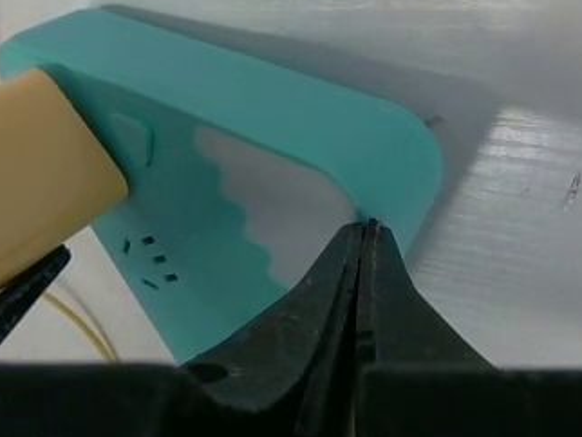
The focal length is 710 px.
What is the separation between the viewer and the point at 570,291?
0.185 metres

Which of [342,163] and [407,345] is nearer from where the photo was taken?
[407,345]

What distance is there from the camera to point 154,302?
227mm

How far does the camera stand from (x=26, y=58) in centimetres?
20.2

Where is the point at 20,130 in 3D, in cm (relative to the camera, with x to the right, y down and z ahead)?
(-6.5, -2.2, 18.2)

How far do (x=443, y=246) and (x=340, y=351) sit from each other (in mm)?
118

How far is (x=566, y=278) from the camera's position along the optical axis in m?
0.183

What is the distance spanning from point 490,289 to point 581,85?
6.7 cm

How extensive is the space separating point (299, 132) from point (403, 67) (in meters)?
0.040

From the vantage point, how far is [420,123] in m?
0.168

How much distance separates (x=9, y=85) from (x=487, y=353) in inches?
5.87

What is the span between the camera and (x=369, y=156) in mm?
154

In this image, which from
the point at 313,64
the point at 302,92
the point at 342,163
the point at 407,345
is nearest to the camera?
the point at 407,345

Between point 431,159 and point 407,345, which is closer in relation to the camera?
point 407,345

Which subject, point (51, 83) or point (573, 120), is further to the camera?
point (51, 83)

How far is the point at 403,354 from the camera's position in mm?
81

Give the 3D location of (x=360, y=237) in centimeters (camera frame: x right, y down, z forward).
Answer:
(1.3, 0.3, 13.4)

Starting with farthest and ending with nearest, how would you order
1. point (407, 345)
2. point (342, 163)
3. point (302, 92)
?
point (302, 92), point (342, 163), point (407, 345)

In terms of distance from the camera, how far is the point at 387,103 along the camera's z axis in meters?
0.170

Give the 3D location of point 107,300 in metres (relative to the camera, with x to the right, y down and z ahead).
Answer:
(-0.072, 0.032, 0.298)

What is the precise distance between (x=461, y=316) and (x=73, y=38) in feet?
0.444

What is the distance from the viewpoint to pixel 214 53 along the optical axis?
0.624ft
